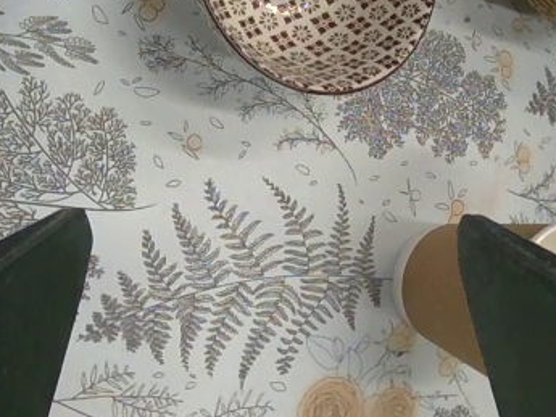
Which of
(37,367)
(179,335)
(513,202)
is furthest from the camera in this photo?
(513,202)

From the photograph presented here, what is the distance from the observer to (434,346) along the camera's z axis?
0.368 m

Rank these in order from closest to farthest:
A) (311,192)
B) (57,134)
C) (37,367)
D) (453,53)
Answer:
(37,367), (57,134), (311,192), (453,53)

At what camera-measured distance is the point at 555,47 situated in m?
0.393

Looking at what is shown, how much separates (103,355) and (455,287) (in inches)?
6.33

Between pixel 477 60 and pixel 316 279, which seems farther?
pixel 477 60

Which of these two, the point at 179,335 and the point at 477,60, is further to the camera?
the point at 477,60

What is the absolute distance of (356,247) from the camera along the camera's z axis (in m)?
0.338

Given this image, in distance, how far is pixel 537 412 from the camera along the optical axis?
0.108 meters

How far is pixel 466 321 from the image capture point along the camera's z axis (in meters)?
0.287

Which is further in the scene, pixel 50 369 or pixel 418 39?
pixel 418 39

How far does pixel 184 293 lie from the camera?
29.8cm

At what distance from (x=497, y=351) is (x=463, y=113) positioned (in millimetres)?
259

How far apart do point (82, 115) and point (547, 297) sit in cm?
21.7

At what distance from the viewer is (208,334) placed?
30.5cm

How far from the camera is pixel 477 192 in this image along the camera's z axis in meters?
0.373

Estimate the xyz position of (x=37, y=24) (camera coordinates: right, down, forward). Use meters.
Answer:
(-0.101, -0.077, 0.258)

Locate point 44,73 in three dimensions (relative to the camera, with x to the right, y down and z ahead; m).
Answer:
(-0.098, -0.057, 0.262)

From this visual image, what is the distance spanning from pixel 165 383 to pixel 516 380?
0.688 ft

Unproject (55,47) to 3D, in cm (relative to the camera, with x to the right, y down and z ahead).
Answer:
(-9.4, -6.8, 26.3)

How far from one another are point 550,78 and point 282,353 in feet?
0.787

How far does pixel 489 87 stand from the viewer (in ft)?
1.216

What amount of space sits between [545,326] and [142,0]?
0.758 ft
